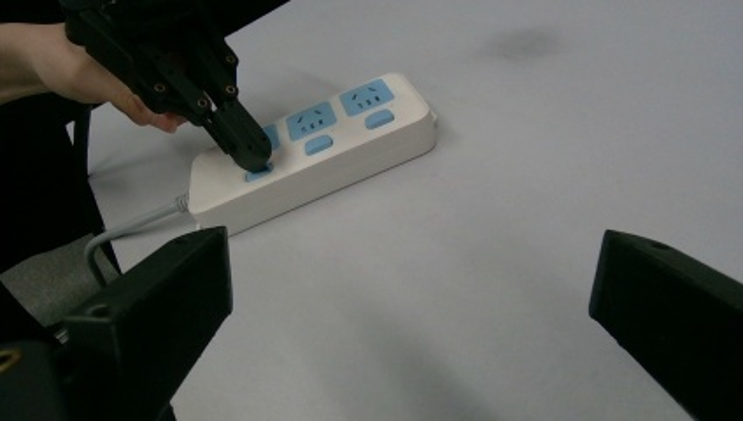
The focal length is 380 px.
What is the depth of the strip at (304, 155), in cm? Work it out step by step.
True size ~ 16.6 cm
Endpoints: (186, 206), (426, 104)
Size in pixels = sqrt((426 - 186)**2 + (206 - 104)**2) = 261 px
Depth = focal length * true size / size in pixels = 380 * 16.6 / 261 = 24.2 cm
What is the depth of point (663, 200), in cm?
18.2
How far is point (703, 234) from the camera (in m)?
0.166
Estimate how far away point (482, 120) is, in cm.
26.1
